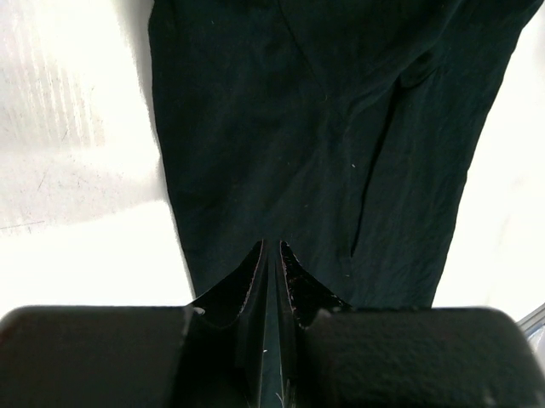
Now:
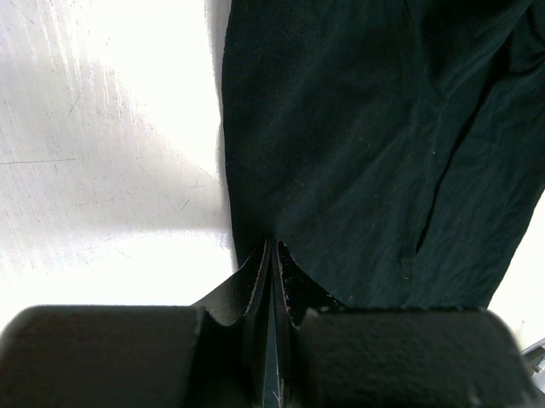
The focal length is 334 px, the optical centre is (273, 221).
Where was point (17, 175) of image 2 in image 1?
[15, 211]
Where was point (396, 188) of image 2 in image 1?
[324, 199]
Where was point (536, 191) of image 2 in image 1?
[456, 192]
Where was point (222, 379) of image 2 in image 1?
on the gripper
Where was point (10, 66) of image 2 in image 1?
[9, 133]
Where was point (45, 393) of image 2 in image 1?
on the gripper
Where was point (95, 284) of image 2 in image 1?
[79, 294]
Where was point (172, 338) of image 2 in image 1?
on the gripper
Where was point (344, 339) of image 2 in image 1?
on the gripper
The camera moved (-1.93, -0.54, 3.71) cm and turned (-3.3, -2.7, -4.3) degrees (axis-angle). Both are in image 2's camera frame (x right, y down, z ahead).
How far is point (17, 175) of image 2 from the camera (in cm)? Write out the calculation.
Same point in image 1: (15, 211)
Lens distortion: too large to triangulate
Estimated depth ≈ 10.0 cm
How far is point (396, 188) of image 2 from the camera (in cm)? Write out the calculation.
Same point in image 1: (324, 199)
Lens distortion: small
Corrected for the turn = (324, 199) rotated by (3.3, 2.7, 4.3) degrees = (343, 184)
Parallax in x = 343 − 396 = -53 px
Pixels from centre = 343 − 273 = 70 px
Depth = (focal length × move right − pixels from centre × move ahead) / parallax = (334 × (-1.93) − 70 × 3.71) / (-53) = (-644.62 − 259.7) / (-53) = -904.32 / (-53) = 17.1 cm
